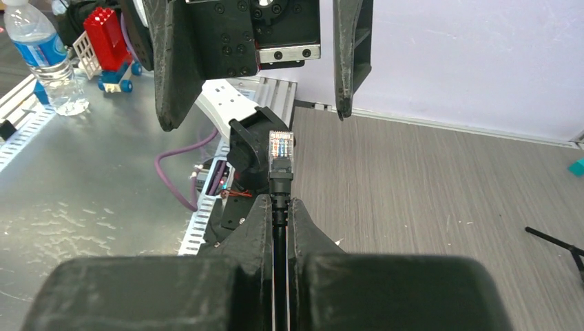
Depth reading at the surface at 437,252? Measure in cm.
47.3 cm
Where along the depth axis is the surface at 378,203, counting from the camera? Measure in cm.
52.5 cm
How much distance separates the camera from the surface at 400,219? Measure in cm.
50.6 cm
Camera distance of the surface at 545,287? Measure in cm.
45.1 cm
